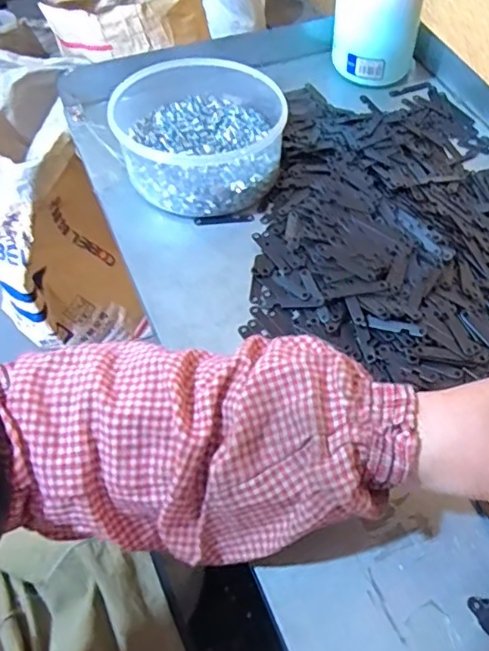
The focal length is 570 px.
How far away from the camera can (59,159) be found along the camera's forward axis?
1065 mm

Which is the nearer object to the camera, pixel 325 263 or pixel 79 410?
pixel 79 410

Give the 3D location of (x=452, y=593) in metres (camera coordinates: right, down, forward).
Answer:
(0.124, 0.157, 0.322)

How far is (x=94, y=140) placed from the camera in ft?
1.94

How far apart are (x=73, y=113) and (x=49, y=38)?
3.854 ft

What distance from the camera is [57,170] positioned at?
42.82 inches

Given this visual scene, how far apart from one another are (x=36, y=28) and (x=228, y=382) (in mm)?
1596

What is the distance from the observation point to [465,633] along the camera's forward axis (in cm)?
30.7

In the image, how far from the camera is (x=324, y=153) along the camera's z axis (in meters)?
0.55

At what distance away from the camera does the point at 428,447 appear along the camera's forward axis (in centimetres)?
27.2

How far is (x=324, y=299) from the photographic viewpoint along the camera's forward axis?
43.9 centimetres

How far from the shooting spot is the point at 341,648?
1.012ft

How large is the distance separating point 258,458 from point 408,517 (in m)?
0.12

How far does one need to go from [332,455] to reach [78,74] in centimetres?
50.2

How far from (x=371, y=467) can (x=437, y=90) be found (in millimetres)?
512

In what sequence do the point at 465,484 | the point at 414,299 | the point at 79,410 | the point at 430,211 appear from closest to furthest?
the point at 465,484
the point at 79,410
the point at 414,299
the point at 430,211

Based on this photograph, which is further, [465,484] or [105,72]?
[105,72]

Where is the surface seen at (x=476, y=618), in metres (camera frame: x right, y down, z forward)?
(0.134, 0.167, 0.311)

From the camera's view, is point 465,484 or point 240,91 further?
point 240,91

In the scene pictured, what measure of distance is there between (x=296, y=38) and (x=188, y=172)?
27.6 centimetres

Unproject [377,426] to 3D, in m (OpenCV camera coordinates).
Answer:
(0.068, 0.050, 0.279)

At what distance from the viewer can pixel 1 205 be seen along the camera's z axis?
1055 millimetres

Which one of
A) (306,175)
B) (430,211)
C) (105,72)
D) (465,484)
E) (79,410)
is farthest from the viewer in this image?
(105,72)
